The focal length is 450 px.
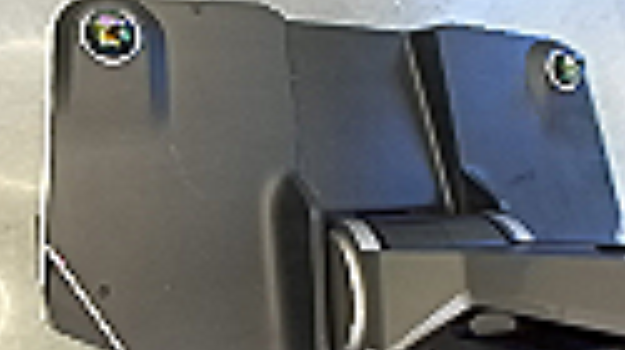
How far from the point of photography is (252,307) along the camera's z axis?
398 millimetres

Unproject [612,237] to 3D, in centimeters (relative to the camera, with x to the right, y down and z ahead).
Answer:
(36.7, 7.7, 56.8)

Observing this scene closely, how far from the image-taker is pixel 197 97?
436 millimetres

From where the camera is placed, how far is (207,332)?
1.260ft

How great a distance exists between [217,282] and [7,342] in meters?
0.44

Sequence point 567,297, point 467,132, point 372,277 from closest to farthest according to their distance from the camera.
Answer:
point 567,297 → point 372,277 → point 467,132

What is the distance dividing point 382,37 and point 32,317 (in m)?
0.63

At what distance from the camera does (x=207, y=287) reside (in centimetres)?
39.4

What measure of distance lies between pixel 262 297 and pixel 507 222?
23.8 cm

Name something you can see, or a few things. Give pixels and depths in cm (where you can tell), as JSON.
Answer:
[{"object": "wide dark plate", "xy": [192, 132], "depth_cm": 42.7}, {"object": "jointed bar", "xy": [587, 282]}]

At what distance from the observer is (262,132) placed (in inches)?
17.55

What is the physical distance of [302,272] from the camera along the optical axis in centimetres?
39.6

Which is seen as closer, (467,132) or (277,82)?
(277,82)

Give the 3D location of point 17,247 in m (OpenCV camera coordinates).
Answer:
(-0.427, 0.105, 0.636)

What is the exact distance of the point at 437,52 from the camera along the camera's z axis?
0.56 m

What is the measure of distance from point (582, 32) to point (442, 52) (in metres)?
0.69

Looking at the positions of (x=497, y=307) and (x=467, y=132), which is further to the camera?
(x=467, y=132)

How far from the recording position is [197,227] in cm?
40.5
